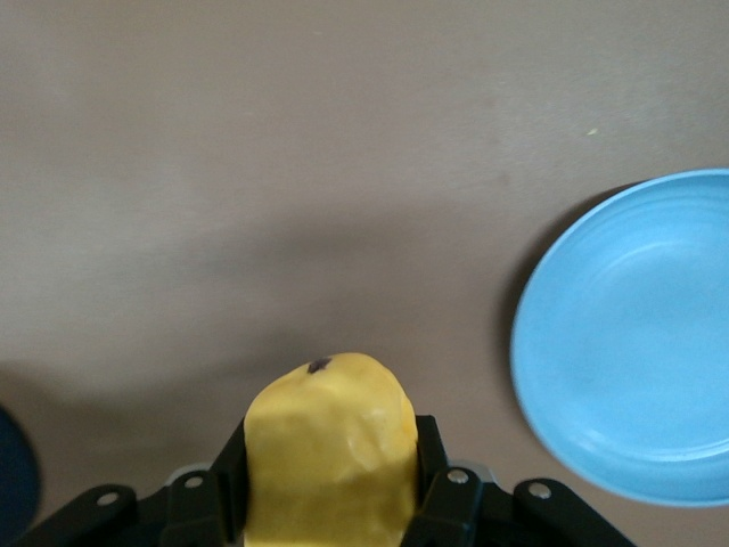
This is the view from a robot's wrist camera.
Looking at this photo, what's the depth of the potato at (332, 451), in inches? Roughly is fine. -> It's about 5 in away.
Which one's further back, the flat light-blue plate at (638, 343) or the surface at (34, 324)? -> My answer is the surface at (34, 324).
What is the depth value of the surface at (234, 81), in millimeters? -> It's about 274 mm away.
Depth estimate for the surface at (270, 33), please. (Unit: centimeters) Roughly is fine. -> Maybe 27 cm.
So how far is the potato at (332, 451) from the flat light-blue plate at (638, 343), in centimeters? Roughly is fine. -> Just about 23 cm.
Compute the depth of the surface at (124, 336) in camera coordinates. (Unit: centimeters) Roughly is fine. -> 32 cm from the camera.
